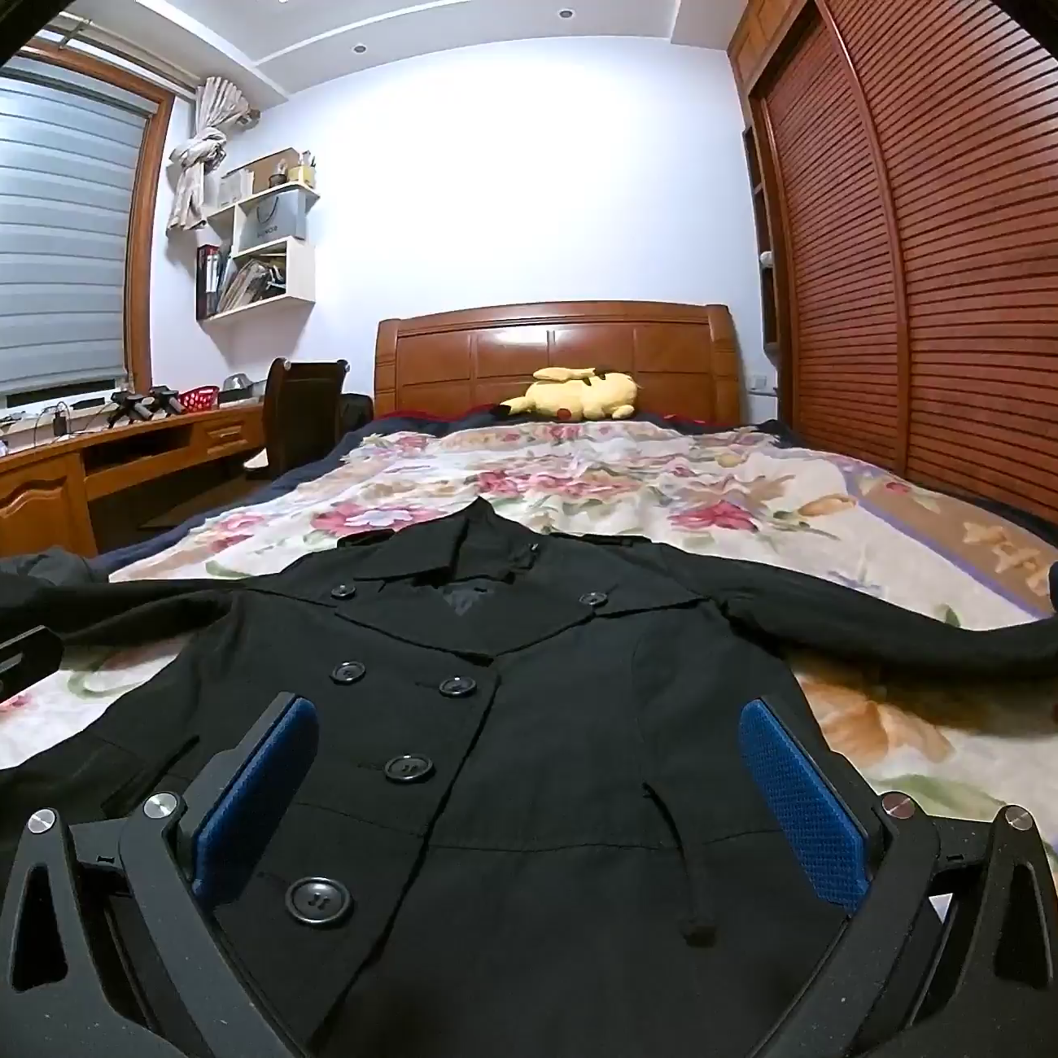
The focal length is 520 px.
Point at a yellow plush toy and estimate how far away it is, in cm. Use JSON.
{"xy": [570, 395], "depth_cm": 154.6}
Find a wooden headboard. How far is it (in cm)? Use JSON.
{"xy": [443, 365], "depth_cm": 173.2}
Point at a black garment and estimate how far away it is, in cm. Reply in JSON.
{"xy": [588, 880], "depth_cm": 15.2}
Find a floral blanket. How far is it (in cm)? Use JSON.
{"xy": [914, 747], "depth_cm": 20.3}
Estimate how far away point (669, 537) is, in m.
0.592
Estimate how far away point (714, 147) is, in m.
1.454
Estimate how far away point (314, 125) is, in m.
1.508
